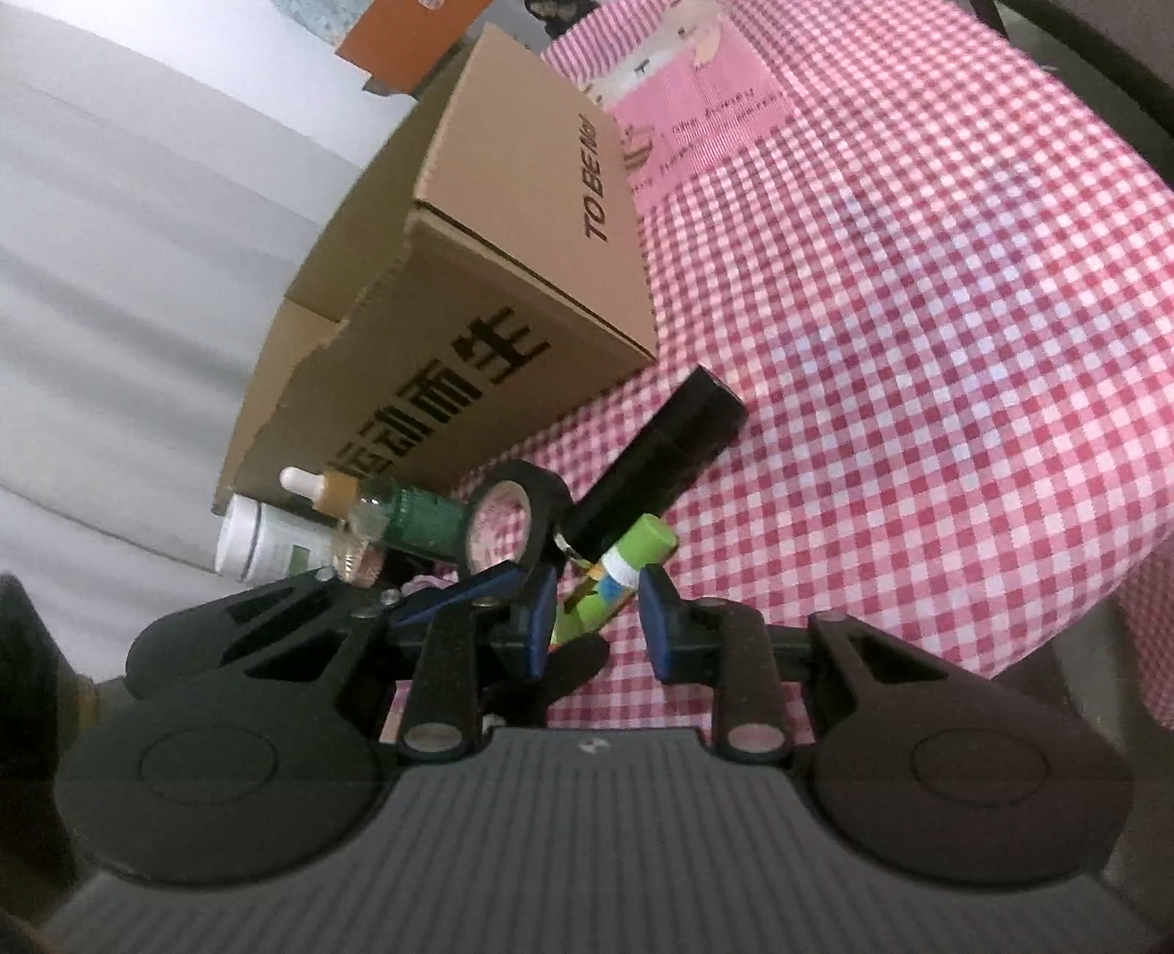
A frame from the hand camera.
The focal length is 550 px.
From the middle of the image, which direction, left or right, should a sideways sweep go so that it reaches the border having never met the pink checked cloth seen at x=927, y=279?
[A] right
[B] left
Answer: B
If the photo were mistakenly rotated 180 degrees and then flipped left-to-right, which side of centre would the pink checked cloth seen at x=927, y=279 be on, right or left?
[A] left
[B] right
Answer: B
